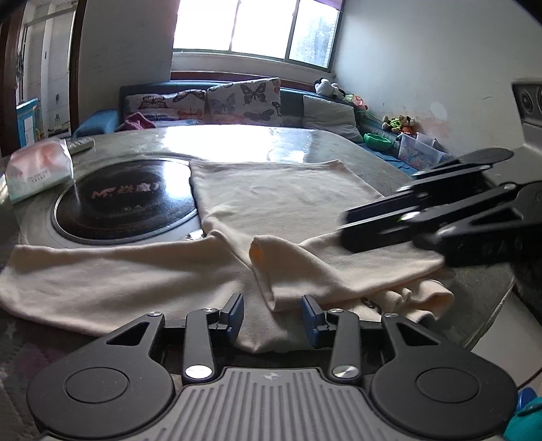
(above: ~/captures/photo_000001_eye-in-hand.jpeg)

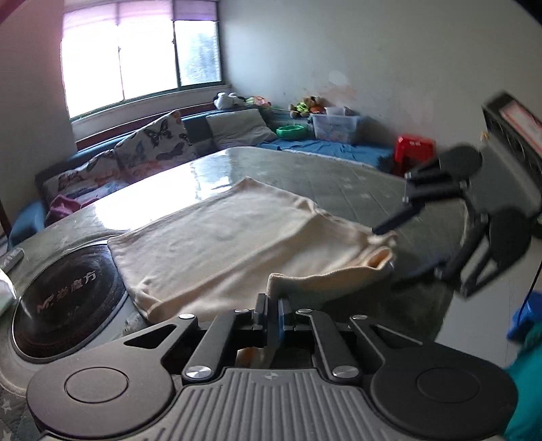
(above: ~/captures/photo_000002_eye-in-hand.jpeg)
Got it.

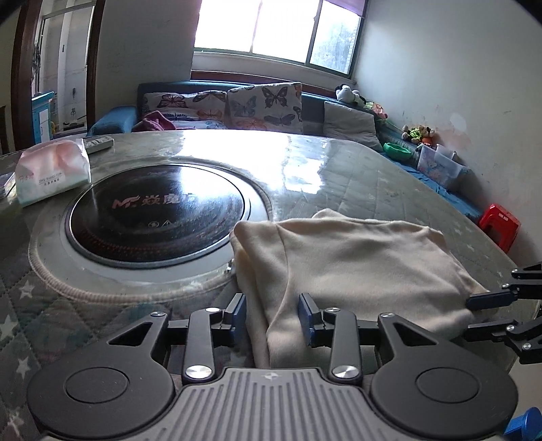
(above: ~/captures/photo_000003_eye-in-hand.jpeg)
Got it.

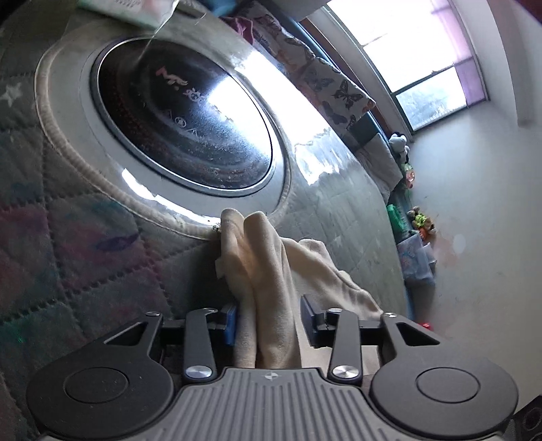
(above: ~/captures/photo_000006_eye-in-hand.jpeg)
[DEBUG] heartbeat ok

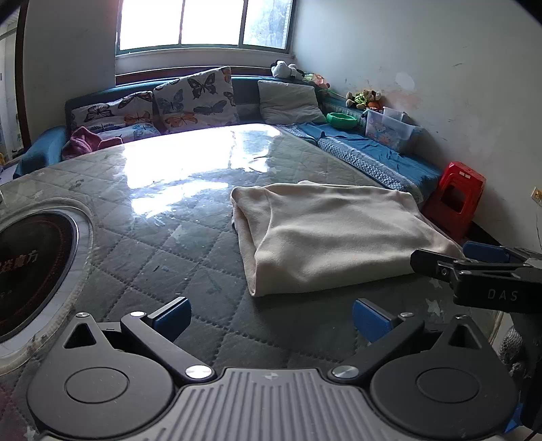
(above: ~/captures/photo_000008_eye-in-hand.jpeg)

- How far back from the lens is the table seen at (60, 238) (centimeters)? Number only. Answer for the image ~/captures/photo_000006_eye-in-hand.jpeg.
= 9.6
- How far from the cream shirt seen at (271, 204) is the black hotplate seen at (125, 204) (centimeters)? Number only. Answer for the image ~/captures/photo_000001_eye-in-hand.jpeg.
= 18.8
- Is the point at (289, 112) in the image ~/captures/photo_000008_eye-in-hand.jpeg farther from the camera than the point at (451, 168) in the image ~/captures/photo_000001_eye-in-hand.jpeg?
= yes
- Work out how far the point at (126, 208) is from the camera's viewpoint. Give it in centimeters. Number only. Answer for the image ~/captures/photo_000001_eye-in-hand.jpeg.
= 27.2
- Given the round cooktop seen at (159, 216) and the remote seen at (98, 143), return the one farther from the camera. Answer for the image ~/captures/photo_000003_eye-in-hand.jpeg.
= remote
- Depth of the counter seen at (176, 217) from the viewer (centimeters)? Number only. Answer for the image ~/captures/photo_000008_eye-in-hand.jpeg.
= 29.3
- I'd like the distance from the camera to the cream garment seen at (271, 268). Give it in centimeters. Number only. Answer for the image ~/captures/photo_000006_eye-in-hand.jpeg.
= 14.4
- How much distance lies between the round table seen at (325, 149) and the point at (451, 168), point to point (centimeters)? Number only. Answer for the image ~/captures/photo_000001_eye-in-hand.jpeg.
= 47.2
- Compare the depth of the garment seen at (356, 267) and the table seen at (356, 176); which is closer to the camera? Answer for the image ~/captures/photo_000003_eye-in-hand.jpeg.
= garment
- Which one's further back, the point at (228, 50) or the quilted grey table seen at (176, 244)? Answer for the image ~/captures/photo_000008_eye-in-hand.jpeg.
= point at (228, 50)
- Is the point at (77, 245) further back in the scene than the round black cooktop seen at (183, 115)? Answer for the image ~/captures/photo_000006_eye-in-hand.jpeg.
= no
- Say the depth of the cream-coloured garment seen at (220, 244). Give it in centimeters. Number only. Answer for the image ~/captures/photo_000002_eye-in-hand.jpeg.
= 31.0
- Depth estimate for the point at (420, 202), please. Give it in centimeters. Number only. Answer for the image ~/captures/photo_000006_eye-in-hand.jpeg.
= 235.3
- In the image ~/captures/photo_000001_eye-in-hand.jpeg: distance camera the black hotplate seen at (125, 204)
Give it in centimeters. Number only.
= 27.9
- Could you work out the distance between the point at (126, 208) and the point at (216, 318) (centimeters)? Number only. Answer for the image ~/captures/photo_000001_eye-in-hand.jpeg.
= 23.9
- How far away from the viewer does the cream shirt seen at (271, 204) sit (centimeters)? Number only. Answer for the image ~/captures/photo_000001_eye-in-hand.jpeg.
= 31.0
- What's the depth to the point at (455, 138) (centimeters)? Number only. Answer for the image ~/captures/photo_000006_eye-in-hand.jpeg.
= 225.6
